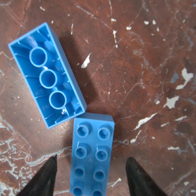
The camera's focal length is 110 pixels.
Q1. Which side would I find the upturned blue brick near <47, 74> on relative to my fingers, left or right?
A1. It's left for the upturned blue brick near <47, 74>.

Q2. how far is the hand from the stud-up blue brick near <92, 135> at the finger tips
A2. Close to 25 mm.

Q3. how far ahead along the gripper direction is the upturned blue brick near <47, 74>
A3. Around 21 mm to go.

